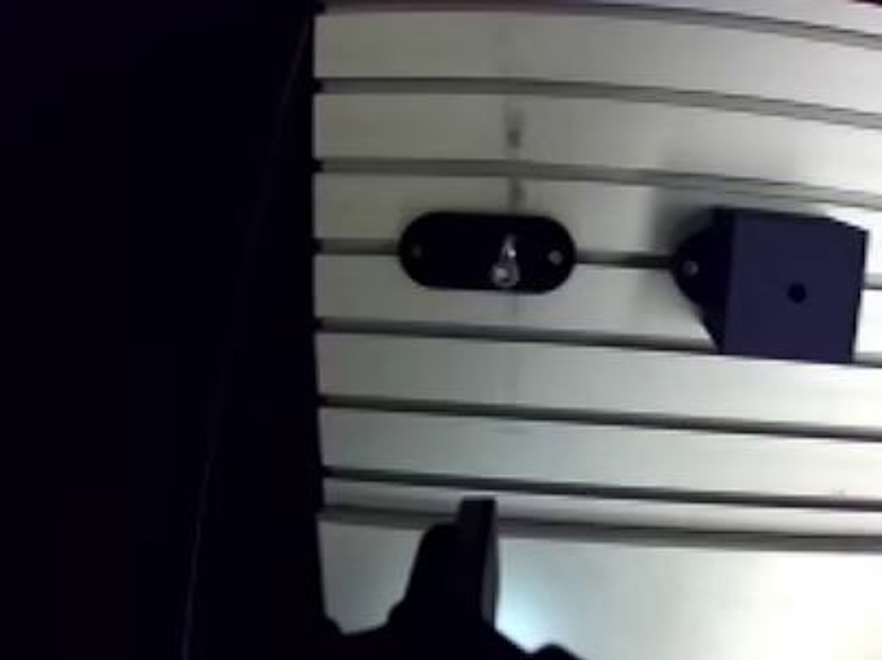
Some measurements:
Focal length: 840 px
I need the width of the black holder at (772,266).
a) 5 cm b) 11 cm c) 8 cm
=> c
